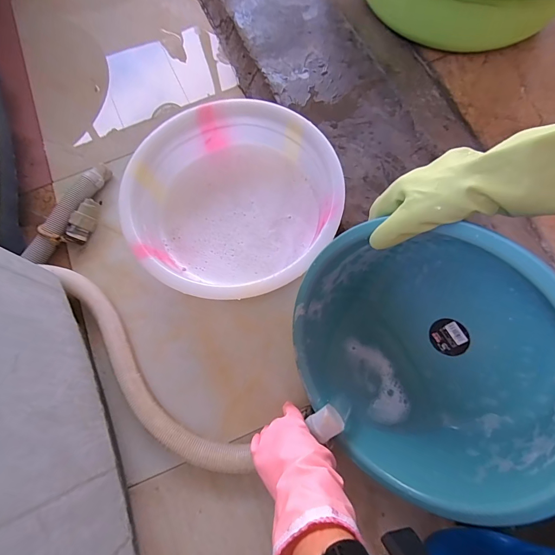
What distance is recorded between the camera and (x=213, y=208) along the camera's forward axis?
61.6 centimetres

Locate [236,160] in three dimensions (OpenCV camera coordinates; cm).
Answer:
(-7.7, -21.6, 63.2)

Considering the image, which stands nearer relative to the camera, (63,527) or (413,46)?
(63,527)

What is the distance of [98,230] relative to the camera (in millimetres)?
681

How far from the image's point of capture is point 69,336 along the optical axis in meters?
0.508

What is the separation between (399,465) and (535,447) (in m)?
0.154

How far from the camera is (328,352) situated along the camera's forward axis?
1.690ft

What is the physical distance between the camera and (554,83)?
768 mm

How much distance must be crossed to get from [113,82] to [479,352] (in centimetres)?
91.6

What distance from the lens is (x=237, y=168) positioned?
0.628 m

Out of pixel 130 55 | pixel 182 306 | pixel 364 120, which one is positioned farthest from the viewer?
pixel 130 55

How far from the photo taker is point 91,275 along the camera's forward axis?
65.0cm

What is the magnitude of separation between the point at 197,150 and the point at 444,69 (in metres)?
0.607

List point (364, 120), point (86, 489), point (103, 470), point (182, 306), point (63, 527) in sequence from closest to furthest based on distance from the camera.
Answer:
point (63, 527)
point (86, 489)
point (103, 470)
point (182, 306)
point (364, 120)

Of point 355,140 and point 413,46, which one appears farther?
point 413,46

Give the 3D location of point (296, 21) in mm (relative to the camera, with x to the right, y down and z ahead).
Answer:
(43, -577, 771)

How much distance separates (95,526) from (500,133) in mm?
959

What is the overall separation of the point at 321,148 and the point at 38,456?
21.60 inches

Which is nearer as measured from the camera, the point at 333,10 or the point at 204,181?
the point at 204,181

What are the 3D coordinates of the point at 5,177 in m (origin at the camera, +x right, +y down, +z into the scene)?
(-0.535, -0.197, 0.672)

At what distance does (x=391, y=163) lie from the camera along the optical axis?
2.084ft

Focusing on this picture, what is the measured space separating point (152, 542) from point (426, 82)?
997 millimetres

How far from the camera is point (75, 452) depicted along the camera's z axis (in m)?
0.407
